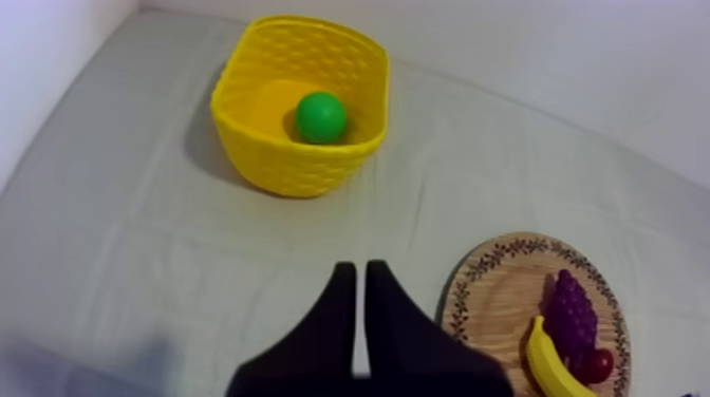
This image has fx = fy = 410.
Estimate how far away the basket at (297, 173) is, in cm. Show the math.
Real size ≈ 20.1 cm
Edge pixels: (210, 103), (387, 110)
Size in the image = sqrt((387 - 210)^2 + (110 - 103)^2) = 177 px
Distance = focal length * real size / size in the image = 410 * 20.1 / 177 = 46.6 cm
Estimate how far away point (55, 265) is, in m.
0.393
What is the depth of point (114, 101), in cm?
54.0
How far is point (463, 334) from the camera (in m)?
0.446
